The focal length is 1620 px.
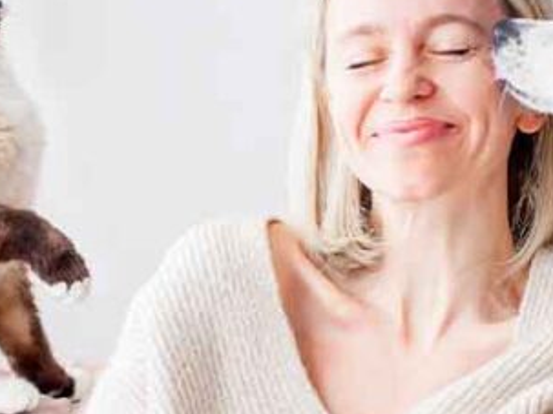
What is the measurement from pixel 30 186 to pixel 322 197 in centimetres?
29

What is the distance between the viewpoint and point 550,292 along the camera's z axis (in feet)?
4.87

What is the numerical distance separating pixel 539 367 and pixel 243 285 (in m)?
0.28

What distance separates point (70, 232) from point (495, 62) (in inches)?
47.7

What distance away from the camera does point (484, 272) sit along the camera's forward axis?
153 cm

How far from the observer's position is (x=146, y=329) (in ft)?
4.74

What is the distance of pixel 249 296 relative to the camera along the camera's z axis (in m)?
1.47

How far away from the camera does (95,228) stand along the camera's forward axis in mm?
2487

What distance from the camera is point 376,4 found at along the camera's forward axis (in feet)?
4.76

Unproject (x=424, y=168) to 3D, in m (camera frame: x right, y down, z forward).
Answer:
(0.13, -0.03, 1.44)

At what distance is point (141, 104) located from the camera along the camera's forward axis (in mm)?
2482

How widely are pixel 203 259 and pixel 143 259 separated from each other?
1022 mm

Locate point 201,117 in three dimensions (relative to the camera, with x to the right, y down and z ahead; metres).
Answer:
(-0.12, -0.14, 2.50)

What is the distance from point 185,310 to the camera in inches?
57.2

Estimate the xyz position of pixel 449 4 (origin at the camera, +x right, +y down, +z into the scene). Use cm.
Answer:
(15, -18, 145)

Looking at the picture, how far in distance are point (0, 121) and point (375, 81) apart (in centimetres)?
34

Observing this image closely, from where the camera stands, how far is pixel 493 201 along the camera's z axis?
1528mm

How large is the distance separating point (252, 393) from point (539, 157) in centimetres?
37
